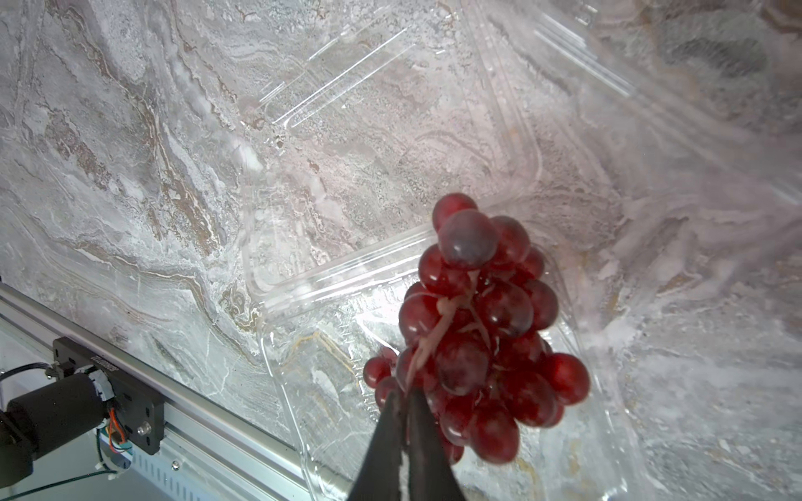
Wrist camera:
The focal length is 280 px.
> How far do I need to slide sideways to line up with the container at <388, 101>? Give it in m. A rough figure will do.
left 0.01
> Ignoring left-right and up-down, how far ahead of the fingers along the approach axis is the container at <388, 101>? Give it in m. A rough figure will do.
0.13
